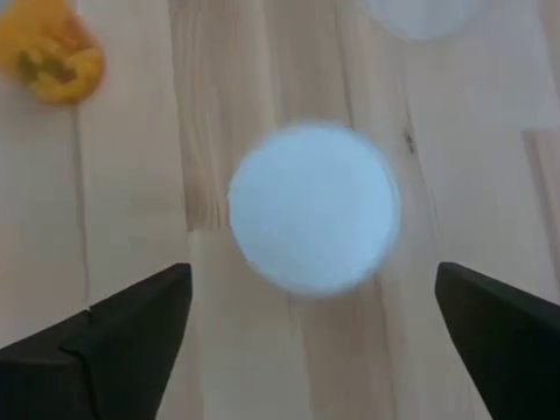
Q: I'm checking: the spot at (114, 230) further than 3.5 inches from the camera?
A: yes
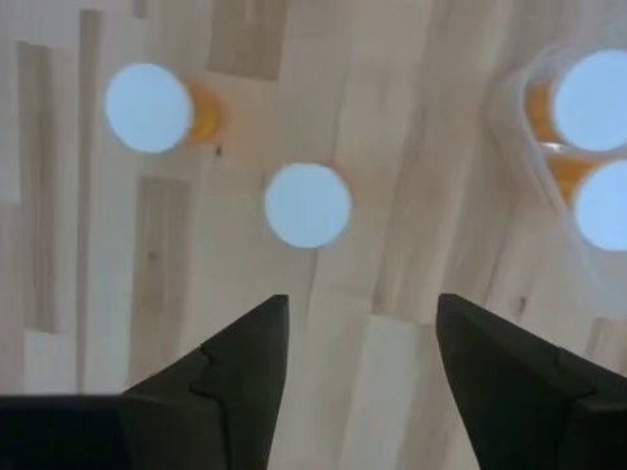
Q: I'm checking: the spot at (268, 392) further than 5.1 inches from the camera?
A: no
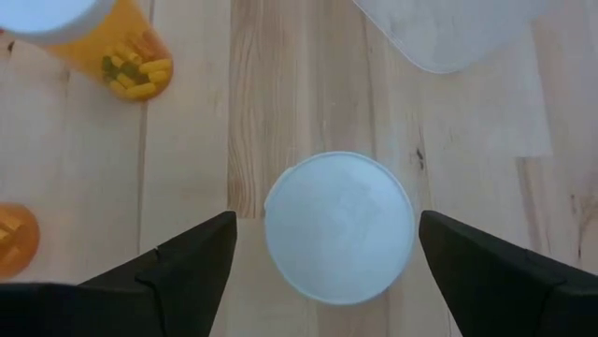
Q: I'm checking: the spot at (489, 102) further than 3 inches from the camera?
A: yes
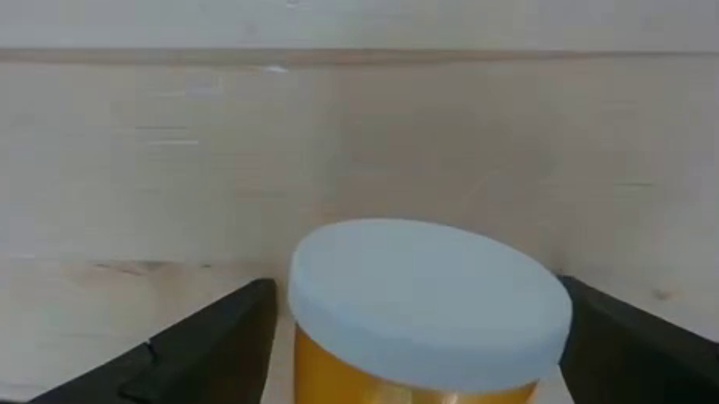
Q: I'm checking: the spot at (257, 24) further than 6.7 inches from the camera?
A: no
